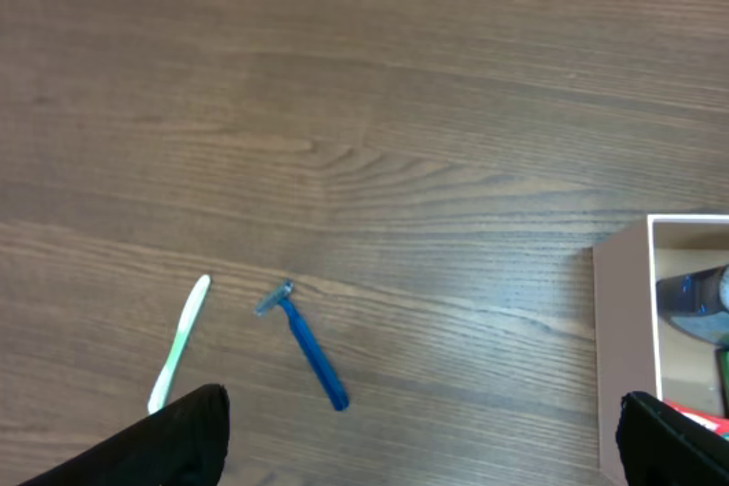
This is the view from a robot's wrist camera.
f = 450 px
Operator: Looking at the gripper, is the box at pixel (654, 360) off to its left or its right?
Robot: Right.
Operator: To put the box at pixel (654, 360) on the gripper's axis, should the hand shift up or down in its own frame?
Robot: Down.
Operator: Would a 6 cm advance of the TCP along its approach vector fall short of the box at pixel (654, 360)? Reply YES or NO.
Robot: YES.
